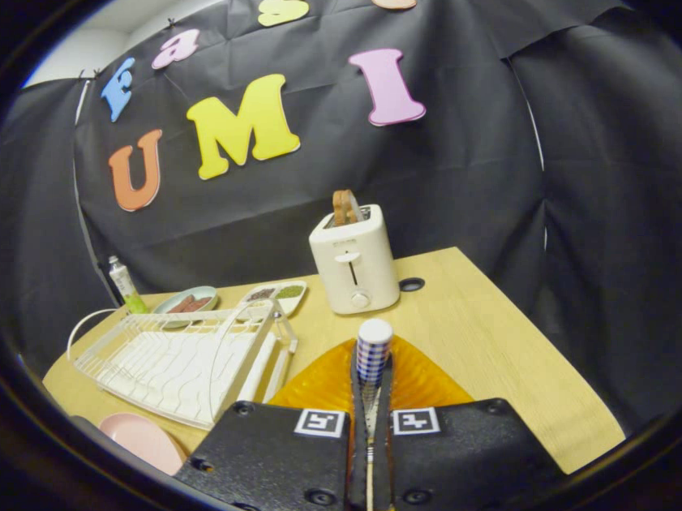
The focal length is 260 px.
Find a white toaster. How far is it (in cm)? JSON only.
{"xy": [351, 246], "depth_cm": 38.9}
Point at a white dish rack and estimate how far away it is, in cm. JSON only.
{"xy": [182, 370], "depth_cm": 27.1}
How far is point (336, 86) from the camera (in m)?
0.63
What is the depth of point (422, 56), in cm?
59.1
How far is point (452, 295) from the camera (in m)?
0.41
